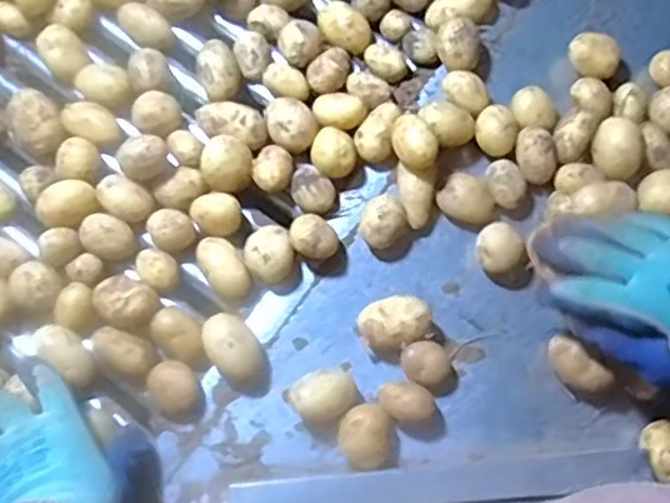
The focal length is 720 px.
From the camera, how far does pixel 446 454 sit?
525 mm

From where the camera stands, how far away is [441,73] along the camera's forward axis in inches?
23.18

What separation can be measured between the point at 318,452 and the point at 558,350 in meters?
0.192

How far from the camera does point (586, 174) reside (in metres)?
0.550

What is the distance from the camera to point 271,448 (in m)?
0.530

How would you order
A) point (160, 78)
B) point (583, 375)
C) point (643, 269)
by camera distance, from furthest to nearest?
1. point (160, 78)
2. point (583, 375)
3. point (643, 269)

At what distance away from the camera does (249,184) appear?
558 millimetres

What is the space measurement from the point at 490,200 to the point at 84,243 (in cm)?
31.1

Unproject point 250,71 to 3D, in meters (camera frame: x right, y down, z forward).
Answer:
(-0.069, -0.146, 0.584)

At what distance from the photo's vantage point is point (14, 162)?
1.926ft

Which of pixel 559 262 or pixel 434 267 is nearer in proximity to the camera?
pixel 559 262

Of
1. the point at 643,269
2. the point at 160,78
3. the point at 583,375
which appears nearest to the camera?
the point at 643,269

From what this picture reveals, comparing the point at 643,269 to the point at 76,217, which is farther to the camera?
the point at 76,217

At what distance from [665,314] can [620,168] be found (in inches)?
6.27

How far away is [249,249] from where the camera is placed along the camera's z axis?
1.757 ft

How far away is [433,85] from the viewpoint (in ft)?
1.934

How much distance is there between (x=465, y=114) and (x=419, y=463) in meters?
0.268

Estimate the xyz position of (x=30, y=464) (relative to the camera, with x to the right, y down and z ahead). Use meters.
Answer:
(-0.179, 0.126, 0.423)

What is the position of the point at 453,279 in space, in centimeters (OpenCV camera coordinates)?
(9.2, 2.2, 55.8)

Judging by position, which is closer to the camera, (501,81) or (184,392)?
(184,392)

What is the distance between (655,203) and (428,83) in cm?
20.2

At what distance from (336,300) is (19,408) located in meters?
0.233

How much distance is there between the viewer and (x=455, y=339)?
552 millimetres
